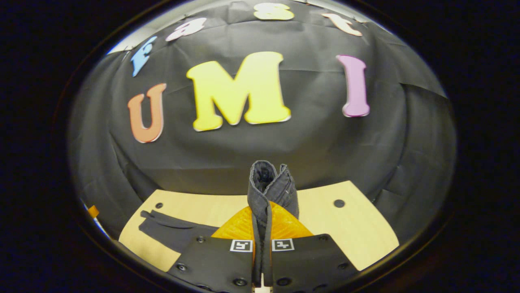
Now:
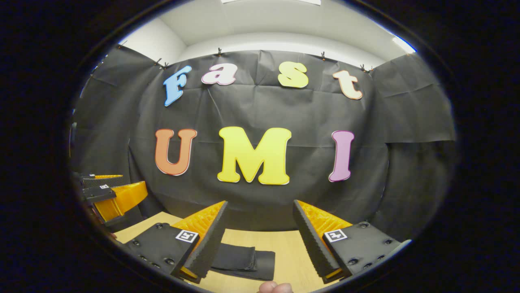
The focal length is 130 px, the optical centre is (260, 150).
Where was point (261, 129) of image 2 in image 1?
[239, 57]
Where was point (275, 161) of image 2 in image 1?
[266, 90]
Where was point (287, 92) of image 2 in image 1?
[269, 23]
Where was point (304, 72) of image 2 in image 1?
[287, 9]
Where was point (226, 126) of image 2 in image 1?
[195, 65]
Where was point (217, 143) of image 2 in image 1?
[187, 86]
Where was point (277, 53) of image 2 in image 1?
out of view
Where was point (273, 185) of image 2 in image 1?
[268, 124]
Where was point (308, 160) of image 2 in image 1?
[312, 88]
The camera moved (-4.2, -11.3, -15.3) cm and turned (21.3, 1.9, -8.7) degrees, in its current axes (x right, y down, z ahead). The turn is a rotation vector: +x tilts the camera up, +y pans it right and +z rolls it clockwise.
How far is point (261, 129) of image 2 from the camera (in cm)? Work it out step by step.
Same point in image 1: (239, 57)
Lens distortion: too large to triangulate
Depth by eye: about 59.2 cm
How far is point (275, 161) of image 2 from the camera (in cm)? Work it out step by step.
Same point in image 1: (266, 90)
Lens distortion: too large to triangulate
Depth by eye: about 57.9 cm
